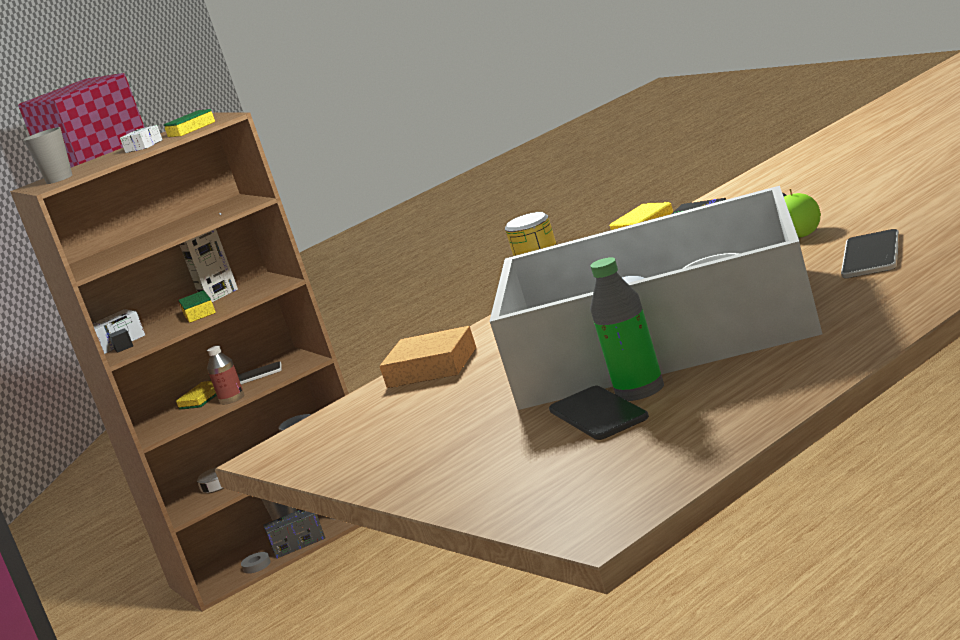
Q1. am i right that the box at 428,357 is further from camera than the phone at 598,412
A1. yes

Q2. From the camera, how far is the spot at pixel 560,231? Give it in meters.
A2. about 6.17 meters

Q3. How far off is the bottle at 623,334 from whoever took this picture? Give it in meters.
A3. about 1.86 meters

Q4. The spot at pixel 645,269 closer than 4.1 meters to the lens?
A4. yes

